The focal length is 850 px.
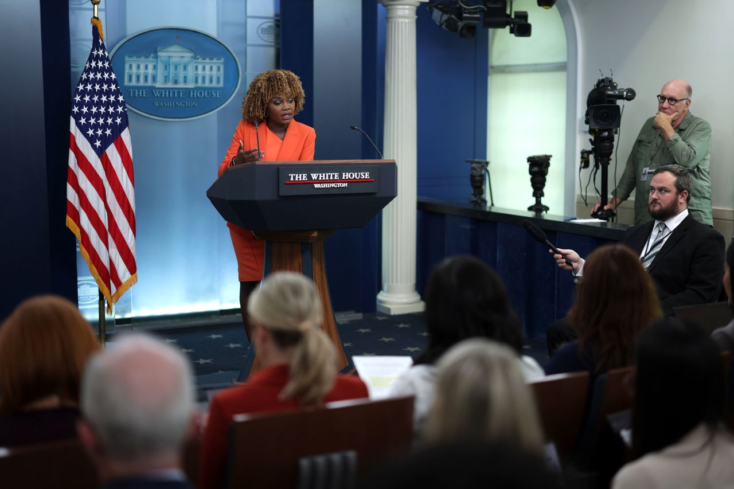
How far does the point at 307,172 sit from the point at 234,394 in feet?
6.67

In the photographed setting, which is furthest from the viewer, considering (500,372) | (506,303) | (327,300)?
(327,300)

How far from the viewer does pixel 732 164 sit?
19.8 ft

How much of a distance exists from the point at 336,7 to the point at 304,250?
2545mm

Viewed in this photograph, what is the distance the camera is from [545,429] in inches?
81.4

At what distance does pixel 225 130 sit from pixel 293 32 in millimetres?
863

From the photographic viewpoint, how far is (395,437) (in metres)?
1.84

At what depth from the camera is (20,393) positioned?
176 centimetres

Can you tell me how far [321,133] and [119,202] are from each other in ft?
5.25

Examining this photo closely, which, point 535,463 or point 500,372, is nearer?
point 535,463

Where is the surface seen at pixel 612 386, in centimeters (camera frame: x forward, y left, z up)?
(207, -60, -34)

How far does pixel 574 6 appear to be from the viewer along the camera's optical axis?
7.39 meters

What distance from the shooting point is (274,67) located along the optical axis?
20.5ft

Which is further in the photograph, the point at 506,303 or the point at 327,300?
the point at 327,300

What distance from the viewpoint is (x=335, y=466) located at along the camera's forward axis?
1785 millimetres

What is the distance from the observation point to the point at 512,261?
19.9 ft

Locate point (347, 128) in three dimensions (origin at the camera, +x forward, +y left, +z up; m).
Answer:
(6.13, 0.14, 0.84)

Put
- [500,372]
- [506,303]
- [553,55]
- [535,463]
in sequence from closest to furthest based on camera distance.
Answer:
[535,463] < [500,372] < [506,303] < [553,55]

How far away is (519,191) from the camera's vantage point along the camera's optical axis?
8203mm

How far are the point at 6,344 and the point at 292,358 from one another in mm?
609

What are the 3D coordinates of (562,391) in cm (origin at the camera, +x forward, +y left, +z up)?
(204, -47, -36)

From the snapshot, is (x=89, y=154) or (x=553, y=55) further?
(x=553, y=55)

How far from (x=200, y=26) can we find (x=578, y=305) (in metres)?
4.41
